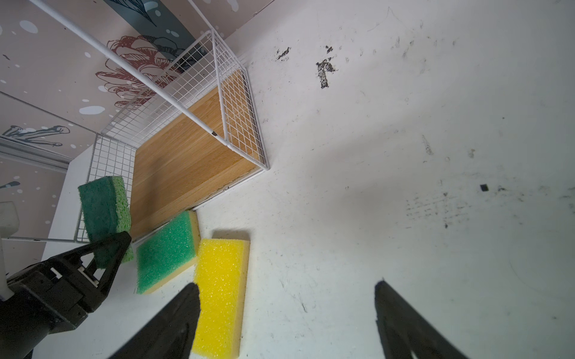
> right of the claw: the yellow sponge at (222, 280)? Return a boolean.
false
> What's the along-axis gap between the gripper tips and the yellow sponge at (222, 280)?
10.0 centimeters
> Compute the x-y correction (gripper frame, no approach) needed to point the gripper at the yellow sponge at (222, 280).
7.3 centimeters to the left, 12.1 centimeters down
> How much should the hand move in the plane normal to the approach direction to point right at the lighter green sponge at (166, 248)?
17.3 centimeters to the left, 13.3 centimeters down
